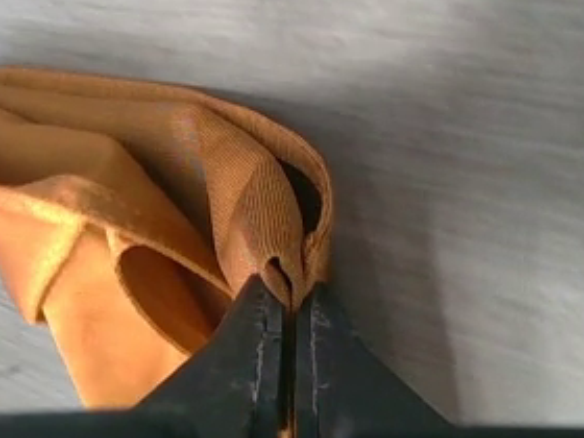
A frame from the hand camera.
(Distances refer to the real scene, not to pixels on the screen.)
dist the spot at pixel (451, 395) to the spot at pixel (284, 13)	9.4 centimeters
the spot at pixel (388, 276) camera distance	17.8 centimeters
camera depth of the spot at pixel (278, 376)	9.7 centimeters
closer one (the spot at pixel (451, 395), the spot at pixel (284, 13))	The spot at pixel (284, 13)
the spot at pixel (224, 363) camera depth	10.0 centimeters
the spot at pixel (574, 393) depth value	16.7 centimeters
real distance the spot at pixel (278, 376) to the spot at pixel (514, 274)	7.7 centimeters
